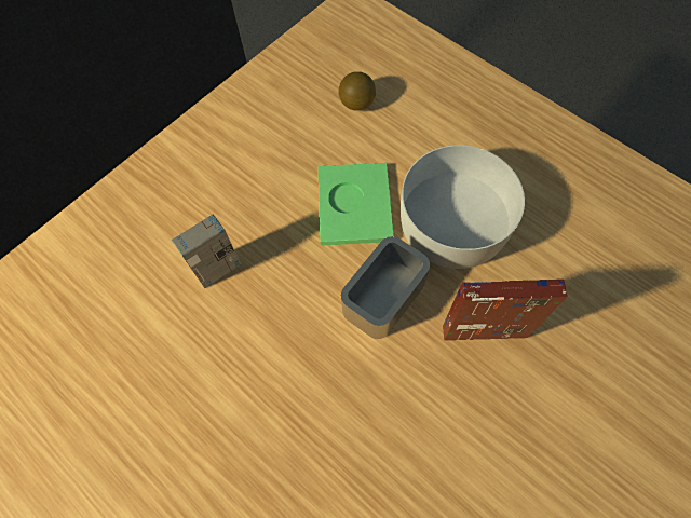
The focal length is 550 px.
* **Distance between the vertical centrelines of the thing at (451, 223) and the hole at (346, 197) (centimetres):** 10.8
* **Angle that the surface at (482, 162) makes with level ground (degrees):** 88
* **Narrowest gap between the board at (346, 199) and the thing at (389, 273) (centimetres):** 1.4
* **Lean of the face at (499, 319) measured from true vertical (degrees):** 0
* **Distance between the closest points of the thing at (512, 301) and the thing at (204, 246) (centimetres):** 19.6
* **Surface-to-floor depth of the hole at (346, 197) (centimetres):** 0.5
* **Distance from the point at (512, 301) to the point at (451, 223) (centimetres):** 14.9
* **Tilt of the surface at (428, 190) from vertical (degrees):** 90
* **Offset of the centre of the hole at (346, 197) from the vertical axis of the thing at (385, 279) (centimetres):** 10.6
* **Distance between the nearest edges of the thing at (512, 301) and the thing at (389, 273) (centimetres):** 3.4
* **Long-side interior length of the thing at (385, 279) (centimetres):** 6.7
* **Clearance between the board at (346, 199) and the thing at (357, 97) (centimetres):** 6.5
